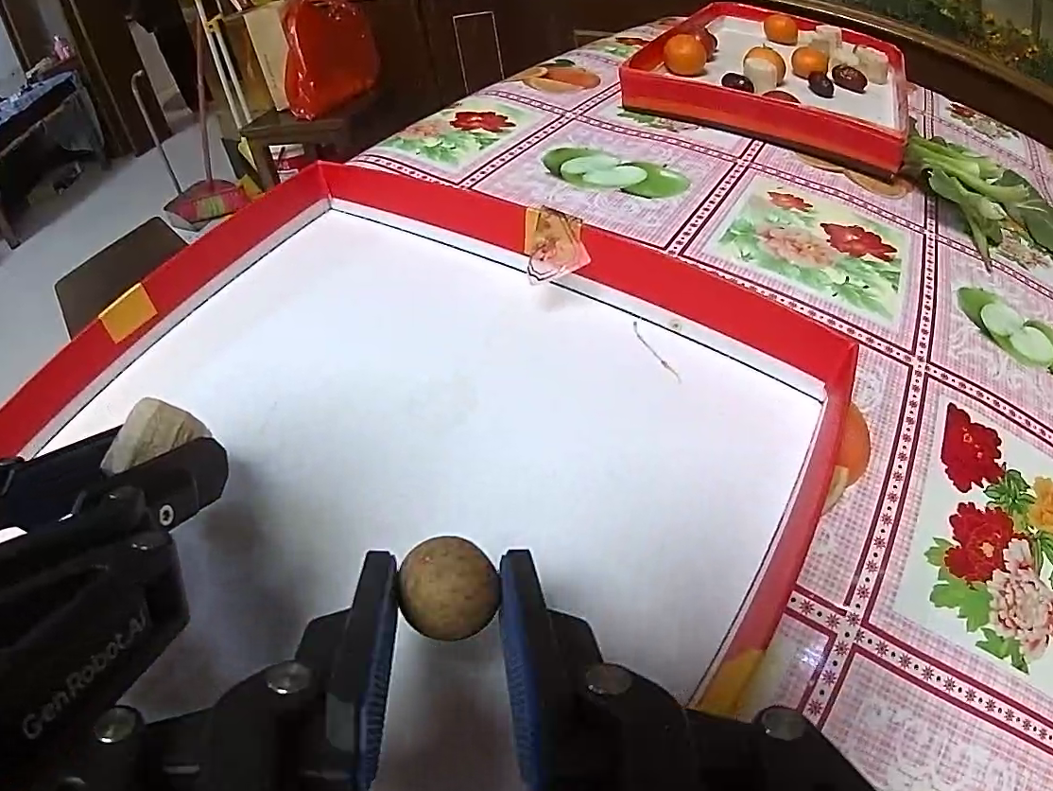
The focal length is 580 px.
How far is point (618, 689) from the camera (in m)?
0.07
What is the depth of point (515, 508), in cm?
14.4
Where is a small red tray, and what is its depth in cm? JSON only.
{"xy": [763, 117], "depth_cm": 24.8}
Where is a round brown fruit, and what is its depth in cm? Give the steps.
Position in the image: (448, 588)
Edge pixels: (448, 536), (448, 641)
Size in pixels = 641 - 536 = 105 px
True size: about 2.0 cm
Distance = focal length * true size / size in pixels = 580 * 2.0 / 105 = 11.0 cm
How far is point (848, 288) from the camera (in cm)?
17.9
